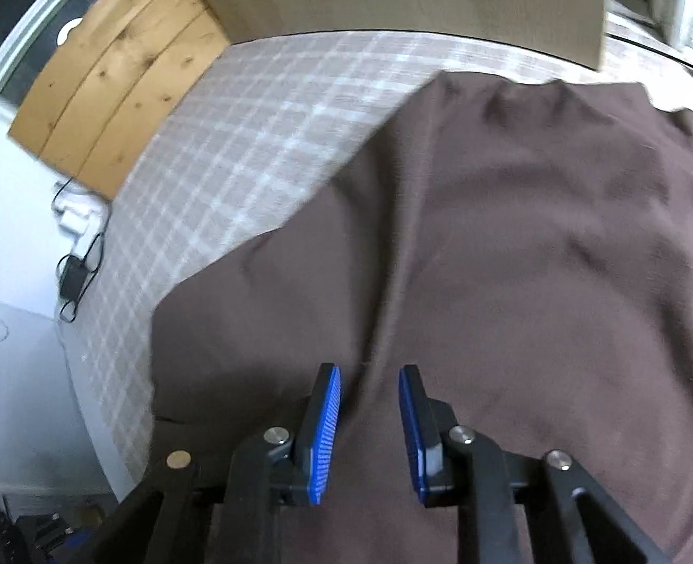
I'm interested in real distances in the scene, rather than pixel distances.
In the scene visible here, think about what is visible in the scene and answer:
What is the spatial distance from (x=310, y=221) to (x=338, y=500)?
0.567 ft

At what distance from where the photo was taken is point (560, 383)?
126 mm

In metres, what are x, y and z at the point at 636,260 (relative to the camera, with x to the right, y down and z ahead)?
(0.152, -0.012, 0.121)

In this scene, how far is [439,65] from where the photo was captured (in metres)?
0.237

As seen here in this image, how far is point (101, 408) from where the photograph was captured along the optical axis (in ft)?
1.034

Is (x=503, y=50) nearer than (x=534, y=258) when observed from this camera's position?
No

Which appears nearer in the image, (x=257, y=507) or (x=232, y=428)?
(x=257, y=507)

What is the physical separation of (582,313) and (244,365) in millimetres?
195

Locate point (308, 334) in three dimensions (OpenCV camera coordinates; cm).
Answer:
(-2.2, 3.0, 18.5)

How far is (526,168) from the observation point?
0.159 m

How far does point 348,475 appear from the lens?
0.157m

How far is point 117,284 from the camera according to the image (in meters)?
0.360

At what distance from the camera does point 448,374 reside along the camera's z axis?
0.497ft

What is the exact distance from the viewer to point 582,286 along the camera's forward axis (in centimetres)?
13.8

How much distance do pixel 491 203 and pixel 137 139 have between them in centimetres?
57.7

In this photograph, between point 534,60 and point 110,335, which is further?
point 110,335

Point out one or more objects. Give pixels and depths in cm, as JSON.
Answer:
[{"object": "shirt", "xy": [552, 252], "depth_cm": 14.7}]

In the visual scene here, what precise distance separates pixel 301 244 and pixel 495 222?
119 mm
